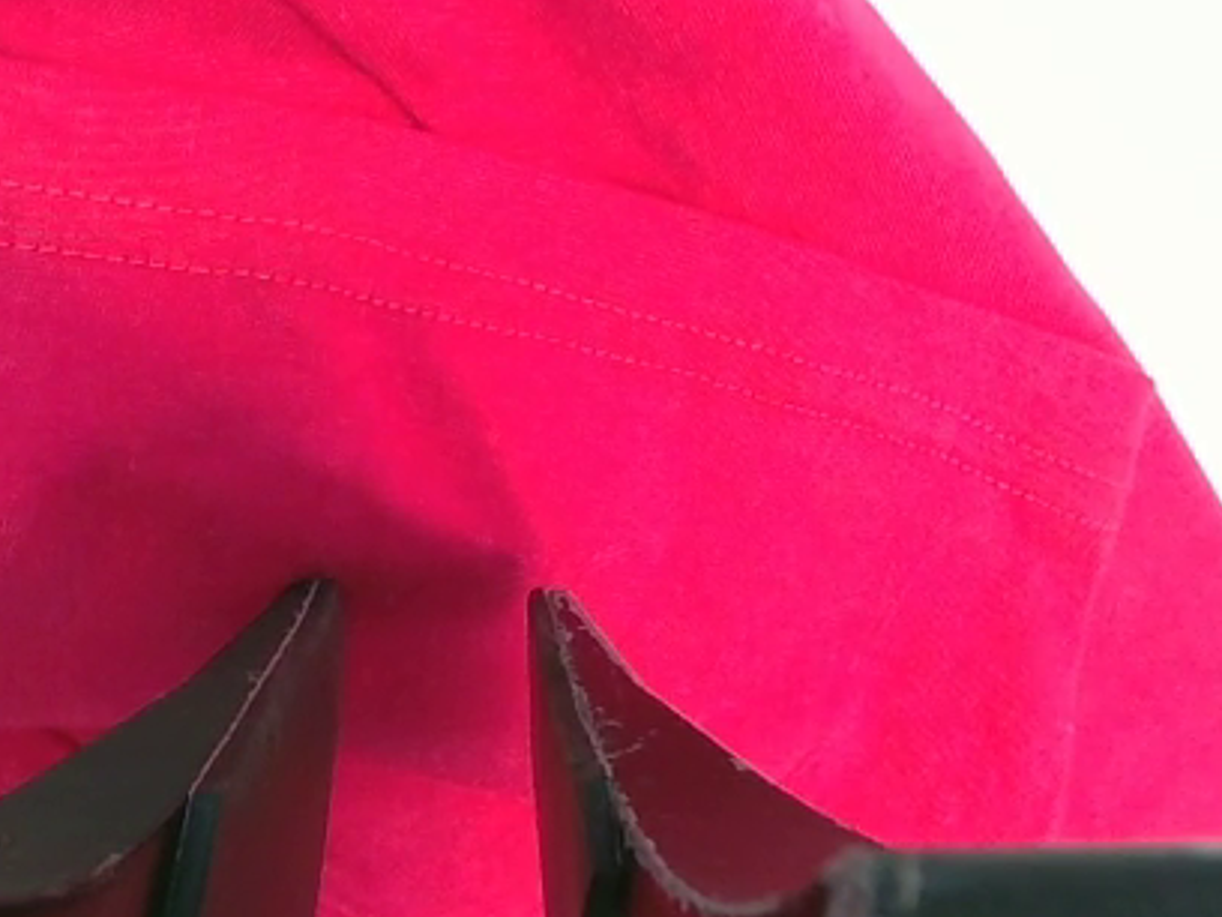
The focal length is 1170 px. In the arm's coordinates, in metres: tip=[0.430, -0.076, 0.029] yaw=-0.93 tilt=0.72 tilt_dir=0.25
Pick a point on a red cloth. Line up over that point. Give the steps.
Red cloth: at (372, 154)
Where the gripper would land: (413, 592)
Gap right in the image ≈ -0.005 m
Gap up in the image ≈ 0.056 m
Image right, in the arm's axes = (cos(yaw), sin(yaw)) = (cos(-0.93), sin(-0.93)) = (0.598, -0.802)
Image up, in the arm's axes = (-sin(yaw), cos(yaw)) = (0.802, 0.598)
Move = gap right × image right + gap up × image up = -0.005 × (0.598, -0.802) + 0.056 × (0.802, 0.598) = (0.042, 0.037) m
Goal = tip + move = (0.430, -0.076) + (0.042, 0.037) = (0.472, -0.039) m
Length of the move = √(0.042² + 0.037²) = 0.056 m
Lined up before the move (within 0.02 m)? 0.056 ≥ 0.02, so no
